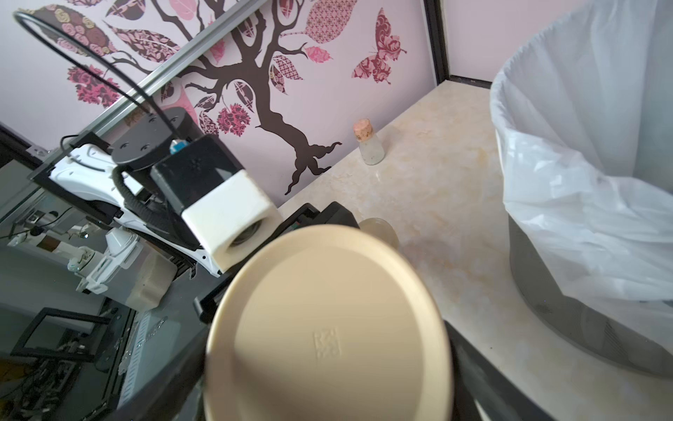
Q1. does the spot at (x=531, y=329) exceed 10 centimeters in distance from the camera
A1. yes

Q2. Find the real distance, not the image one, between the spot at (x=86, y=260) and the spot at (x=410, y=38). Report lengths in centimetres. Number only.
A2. 148.7

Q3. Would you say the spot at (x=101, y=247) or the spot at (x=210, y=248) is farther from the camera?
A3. spot at (x=101, y=247)

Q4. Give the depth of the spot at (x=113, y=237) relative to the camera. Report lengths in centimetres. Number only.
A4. 71.4

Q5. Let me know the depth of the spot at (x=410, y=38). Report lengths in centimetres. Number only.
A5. 70.8

